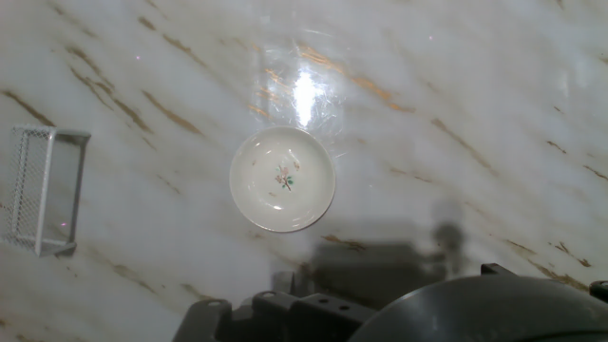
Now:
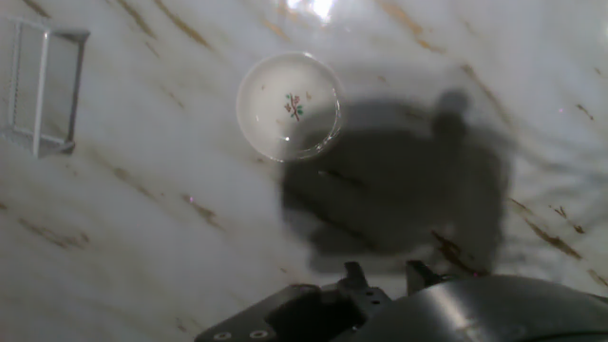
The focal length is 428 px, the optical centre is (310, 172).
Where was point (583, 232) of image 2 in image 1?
[590, 265]
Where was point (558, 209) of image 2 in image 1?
[558, 245]
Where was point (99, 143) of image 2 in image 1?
[99, 240]
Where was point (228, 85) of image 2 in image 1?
[221, 167]
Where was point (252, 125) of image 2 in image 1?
[246, 201]
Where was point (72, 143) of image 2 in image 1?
[73, 244]
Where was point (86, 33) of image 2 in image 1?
[88, 135]
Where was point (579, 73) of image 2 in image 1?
[541, 113]
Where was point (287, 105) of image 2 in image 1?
[277, 177]
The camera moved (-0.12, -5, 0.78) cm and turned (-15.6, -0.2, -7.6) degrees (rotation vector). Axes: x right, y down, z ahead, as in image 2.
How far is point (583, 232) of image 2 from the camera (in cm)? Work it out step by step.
In image 1: (590, 265)
Lens distortion: small
With the camera's turn undone = (590, 265) rotated by (15.6, 0.2, 7.6) degrees = (576, 182)
Disparity in y = 182 − 232 = -50 px
Pixels from centre = 182 − 172 = 10 px
Depth = (focal length × move down − pixels from centre × move ahead) / disparity = (428 × (-5) − 10 × 0.78) / (-50) = (-2140 − 7.8) / (-50) = -2147.8 / (-50) = 43.0 cm
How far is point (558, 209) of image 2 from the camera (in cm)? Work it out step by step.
In image 1: (558, 245)
Lens distortion: small
With the camera's turn undone = (558, 245) rotated by (15.6, 0.2, 7.6) degrees = (551, 160)
Disparity in y = 160 − 209 = -49 px
Pixels from centre = 160 − 172 = -12 px
Depth = (focal length × move down − pixels from centre × move ahead) / disparity = (428 × (-5) − (-12) × 0.78) / (-49) = (-2140 − (-9.36)) / (-49) = -2130.64 / (-49) = 43.5 cm
